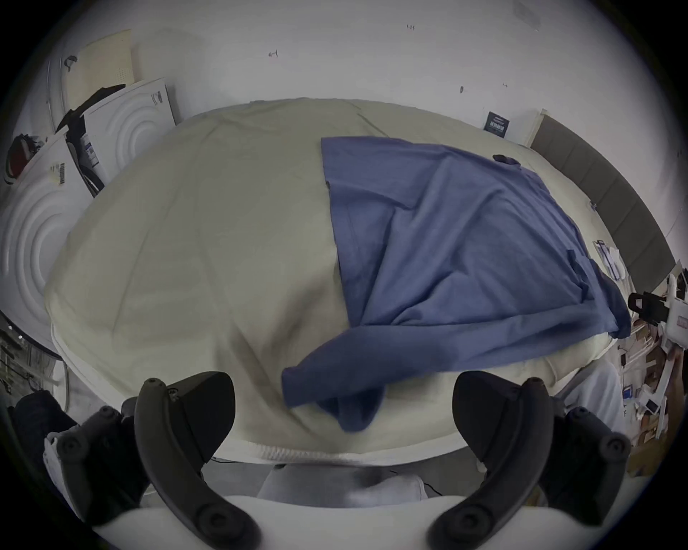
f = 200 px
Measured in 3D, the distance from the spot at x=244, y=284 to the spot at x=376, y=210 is 15.8 centimetres.
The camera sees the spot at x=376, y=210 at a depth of 22.0 centimetres.
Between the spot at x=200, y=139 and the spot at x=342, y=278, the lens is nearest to the spot at x=342, y=278.
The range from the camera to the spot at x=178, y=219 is 20.3 centimetres.
